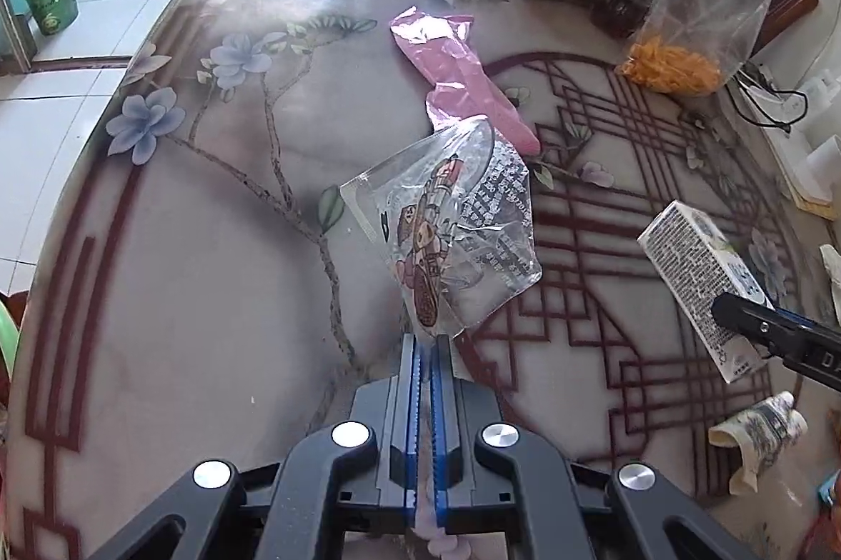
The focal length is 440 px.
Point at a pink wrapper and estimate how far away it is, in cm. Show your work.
Position in the image: (460, 74)
Edges: (426, 107), (486, 74)
Size in the image = √((486 − 426)² + (107 − 74)²) = 68 px
Actual size ≈ 5.0 cm
Distance from the camera = focal length × actual size ÷ size in the image = 440 × 5.0 ÷ 68 = 32.4 cm
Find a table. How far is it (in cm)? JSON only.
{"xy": [196, 276], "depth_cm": 21.9}
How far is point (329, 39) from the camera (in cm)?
32.8
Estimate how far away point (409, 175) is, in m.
0.125
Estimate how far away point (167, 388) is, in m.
0.188
